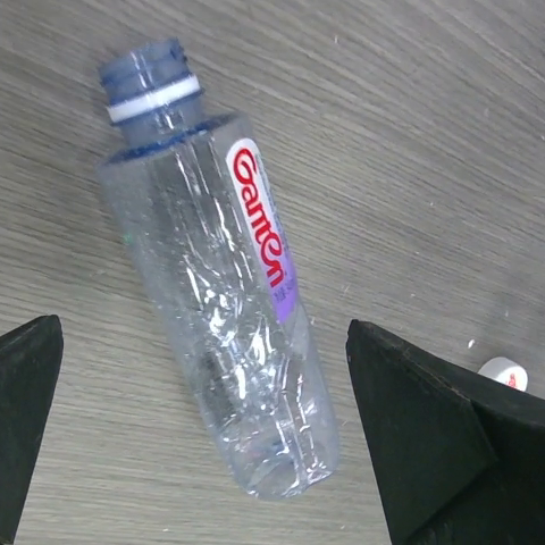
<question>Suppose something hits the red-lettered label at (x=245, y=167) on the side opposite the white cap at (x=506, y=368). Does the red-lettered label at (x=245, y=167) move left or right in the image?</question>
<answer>right</answer>
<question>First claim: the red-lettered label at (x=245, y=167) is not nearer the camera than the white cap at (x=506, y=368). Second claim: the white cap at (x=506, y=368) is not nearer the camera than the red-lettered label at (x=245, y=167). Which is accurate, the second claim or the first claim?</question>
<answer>the second claim</answer>
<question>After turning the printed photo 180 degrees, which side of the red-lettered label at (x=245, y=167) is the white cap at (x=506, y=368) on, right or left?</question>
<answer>left</answer>
